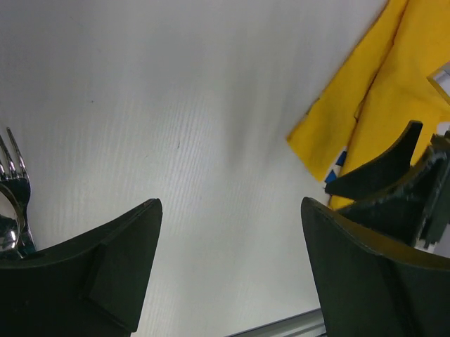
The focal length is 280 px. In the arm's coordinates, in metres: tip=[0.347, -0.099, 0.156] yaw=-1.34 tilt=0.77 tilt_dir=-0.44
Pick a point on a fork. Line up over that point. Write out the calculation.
Fork: pixel (15, 182)
Going straight down, the gripper lands at: (157, 153)
Gap right in the image ≈ -0.114 m
Gap up in the image ≈ -0.009 m
Image right, in the arm's axes = (cos(yaw), sin(yaw)) = (cos(-1.34), sin(-1.34)) = (0.229, -0.973)
Image up, in the arm's axes = (-sin(yaw), cos(yaw)) = (0.973, 0.229)
Move = gap right * image right + gap up * image up = -0.114 * (0.229, -0.973) + (-0.009) * (0.973, 0.229) = (-0.035, 0.109) m
Target = tip + move = (0.347, -0.099) + (-0.035, 0.109) = (0.312, 0.010) m
Length of the move = sqrt((-0.035)^2 + 0.109^2) = 0.114 m
Lined up before the move (within 0.02 m)? 0.114 >= 0.02, so no
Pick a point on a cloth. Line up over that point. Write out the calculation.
Cloth: pixel (380, 90)
Going straight down, the gripper lands at: (157, 153)
Gap right in the image ≈ 0.328 m
Gap up in the image ≈ 0.054 m
Image right, in the arm's axes = (cos(yaw), sin(yaw)) = (cos(-1.34), sin(-1.34)) = (0.229, -0.973)
Image up, in the arm's axes = (-sin(yaw), cos(yaw)) = (0.973, 0.229)
Move = gap right * image right + gap up * image up = 0.328 * (0.229, -0.973) + 0.054 * (0.973, 0.229) = (0.128, -0.307) m
Target = tip + move = (0.347, -0.099) + (0.128, -0.307) = (0.475, -0.406) m
Length of the move = sqrt(0.128^2 + (-0.307)^2) = 0.333 m
Lined up before the move (within 0.02 m)? 0.333 >= 0.02, so no
